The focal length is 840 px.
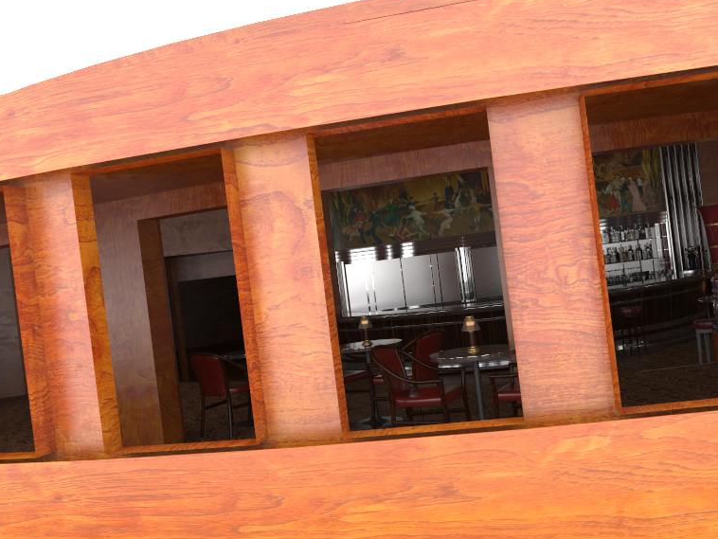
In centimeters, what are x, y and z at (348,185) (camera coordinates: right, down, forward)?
(-9, -66, 658)

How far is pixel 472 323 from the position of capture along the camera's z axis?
19.4ft

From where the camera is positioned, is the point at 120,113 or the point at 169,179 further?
the point at 169,179

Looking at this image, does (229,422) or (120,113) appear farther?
(229,422)

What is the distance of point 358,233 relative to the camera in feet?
51.9

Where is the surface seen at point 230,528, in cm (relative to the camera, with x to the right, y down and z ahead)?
(-61, 124, 400)

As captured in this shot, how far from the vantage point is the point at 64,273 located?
4.47 meters

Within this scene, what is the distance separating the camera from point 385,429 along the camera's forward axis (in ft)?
13.2

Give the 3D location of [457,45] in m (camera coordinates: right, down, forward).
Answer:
(0.44, -0.99, 3.72)

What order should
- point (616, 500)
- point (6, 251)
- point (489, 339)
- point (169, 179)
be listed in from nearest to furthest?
point (616, 500)
point (169, 179)
point (489, 339)
point (6, 251)

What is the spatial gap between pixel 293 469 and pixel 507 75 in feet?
6.68

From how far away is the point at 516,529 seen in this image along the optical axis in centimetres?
372

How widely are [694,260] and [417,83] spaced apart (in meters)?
13.1

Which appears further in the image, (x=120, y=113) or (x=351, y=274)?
(x=351, y=274)

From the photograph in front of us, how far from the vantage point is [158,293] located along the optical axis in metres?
7.40

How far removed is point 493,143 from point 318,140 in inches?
69.4

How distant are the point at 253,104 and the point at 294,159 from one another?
0.35 meters

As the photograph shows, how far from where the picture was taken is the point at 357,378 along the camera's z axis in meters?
7.69

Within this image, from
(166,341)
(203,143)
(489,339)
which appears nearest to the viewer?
(203,143)

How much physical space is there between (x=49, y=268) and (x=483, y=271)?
12.2 meters

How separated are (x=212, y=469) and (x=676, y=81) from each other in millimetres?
2795

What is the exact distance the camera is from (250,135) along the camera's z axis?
3.92 meters

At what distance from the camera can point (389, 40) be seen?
3778mm
